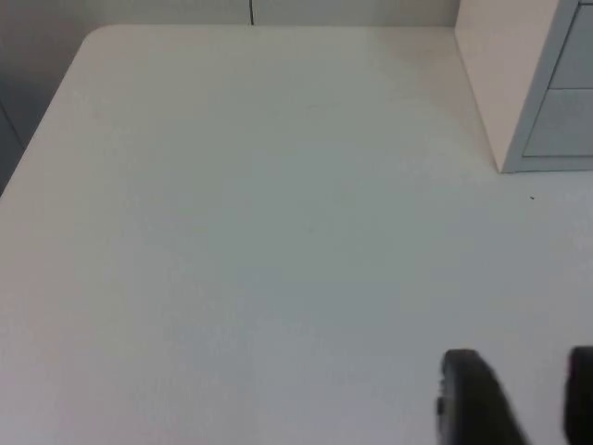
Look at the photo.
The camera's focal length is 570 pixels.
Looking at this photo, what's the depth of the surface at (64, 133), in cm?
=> 61.1 centimeters
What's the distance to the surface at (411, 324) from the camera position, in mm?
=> 451 millimeters
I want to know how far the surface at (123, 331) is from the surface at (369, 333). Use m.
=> 0.193 meters
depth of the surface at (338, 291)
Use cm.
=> 47.2 centimeters
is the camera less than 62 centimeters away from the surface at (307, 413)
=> yes
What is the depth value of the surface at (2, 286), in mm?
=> 478 millimeters
